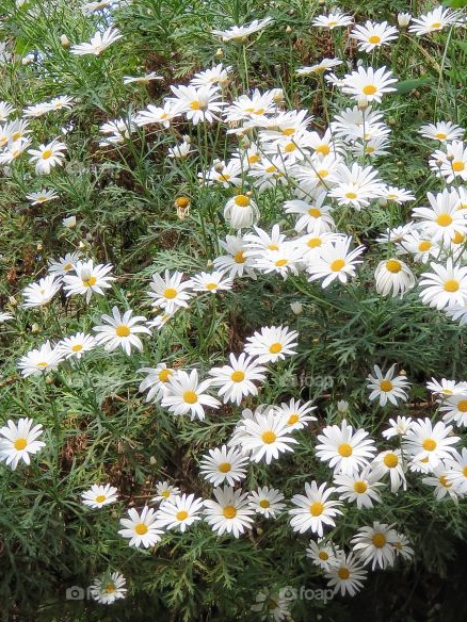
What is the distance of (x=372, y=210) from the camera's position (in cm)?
213

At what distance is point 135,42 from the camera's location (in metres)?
2.91

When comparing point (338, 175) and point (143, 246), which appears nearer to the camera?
point (338, 175)

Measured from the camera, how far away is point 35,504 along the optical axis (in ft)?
6.84

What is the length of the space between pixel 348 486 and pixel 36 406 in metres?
0.81

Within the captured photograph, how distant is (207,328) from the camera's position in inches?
86.6

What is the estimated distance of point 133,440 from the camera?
217 cm

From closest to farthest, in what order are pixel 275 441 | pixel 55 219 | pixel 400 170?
pixel 275 441, pixel 400 170, pixel 55 219

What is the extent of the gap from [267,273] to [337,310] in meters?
0.16

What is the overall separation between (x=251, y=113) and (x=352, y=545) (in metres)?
0.94

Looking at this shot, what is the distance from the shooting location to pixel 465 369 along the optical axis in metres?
1.98

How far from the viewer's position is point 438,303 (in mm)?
1822

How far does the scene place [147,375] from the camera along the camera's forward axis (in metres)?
2.11

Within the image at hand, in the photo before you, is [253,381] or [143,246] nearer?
[253,381]

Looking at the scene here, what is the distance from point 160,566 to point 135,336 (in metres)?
0.48

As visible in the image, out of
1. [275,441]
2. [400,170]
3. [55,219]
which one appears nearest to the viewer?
[275,441]

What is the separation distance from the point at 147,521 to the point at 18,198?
1.19 metres

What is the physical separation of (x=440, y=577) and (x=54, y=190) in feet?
4.55

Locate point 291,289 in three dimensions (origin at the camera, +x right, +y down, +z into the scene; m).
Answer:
(0.12, -0.04, 2.06)

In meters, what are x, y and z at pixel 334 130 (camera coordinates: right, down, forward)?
(0.22, -0.39, 2.17)

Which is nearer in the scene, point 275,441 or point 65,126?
point 275,441

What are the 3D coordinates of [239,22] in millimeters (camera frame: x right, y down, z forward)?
(17, -763, 2673)

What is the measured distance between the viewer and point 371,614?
211 cm
